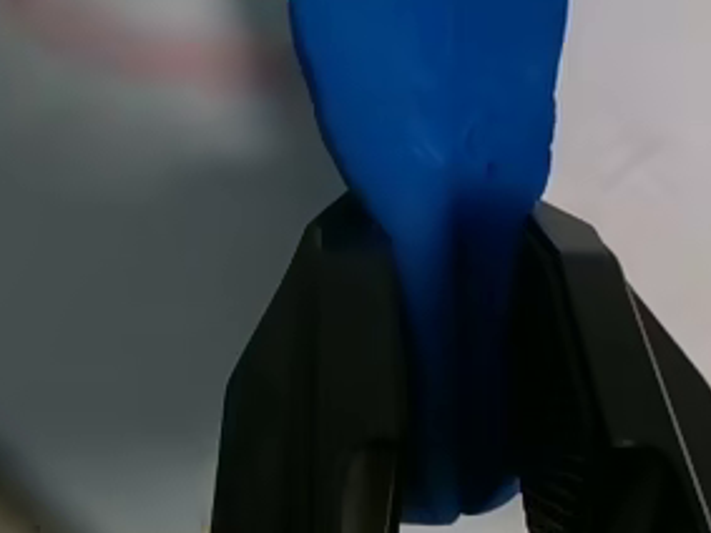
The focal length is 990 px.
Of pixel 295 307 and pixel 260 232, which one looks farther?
pixel 260 232

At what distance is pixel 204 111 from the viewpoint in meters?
0.142

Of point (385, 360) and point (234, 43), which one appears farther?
point (234, 43)

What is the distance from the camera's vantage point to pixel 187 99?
5.56 inches

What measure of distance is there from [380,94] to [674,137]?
4.8 cm

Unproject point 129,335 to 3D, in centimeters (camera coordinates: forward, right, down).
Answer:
(15.3, -3.4, 1.0)

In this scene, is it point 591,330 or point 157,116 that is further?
point 157,116

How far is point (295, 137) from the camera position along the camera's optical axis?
0.463 feet

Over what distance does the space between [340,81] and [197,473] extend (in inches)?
2.92

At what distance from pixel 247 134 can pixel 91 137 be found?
0.023 meters

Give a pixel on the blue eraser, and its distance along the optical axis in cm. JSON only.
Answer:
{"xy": [430, 99], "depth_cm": 11.2}

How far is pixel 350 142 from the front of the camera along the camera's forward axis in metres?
0.111

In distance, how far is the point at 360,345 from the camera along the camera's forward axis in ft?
0.310

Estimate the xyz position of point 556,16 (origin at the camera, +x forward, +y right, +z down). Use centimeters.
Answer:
(11.1, 2.3, -2.9)

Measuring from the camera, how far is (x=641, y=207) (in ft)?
0.455

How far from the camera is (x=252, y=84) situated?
13.9 cm

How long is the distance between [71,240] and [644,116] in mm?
85

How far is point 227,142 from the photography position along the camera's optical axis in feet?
0.468
